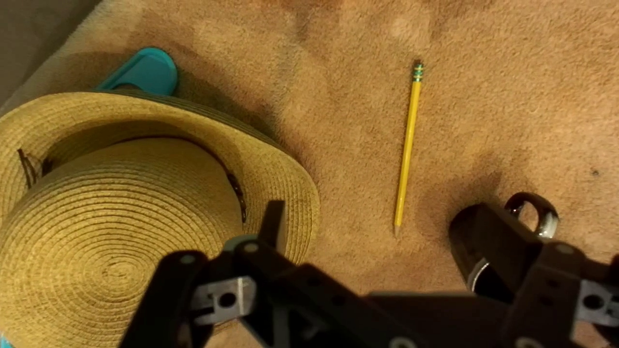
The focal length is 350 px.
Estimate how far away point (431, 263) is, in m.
0.378
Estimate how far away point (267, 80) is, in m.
0.316
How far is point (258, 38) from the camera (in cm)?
30.2
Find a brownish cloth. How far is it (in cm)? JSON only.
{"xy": [507, 111], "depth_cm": 31.3}
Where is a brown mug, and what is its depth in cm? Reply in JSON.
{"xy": [463, 236], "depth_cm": 32.0}
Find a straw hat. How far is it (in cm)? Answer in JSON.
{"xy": [116, 218], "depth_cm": 23.6}
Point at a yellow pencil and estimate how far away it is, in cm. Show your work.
Location: (407, 154)
Opposite edges: (396, 234), (419, 63)
Span in pixels = sqrt((419 - 396)^2 + (234 - 63)^2) = 173 px
Real span: about 16.9 cm
Depth = focal length * real span / span in pixels = 350 * 16.9 / 173 = 34.2 cm
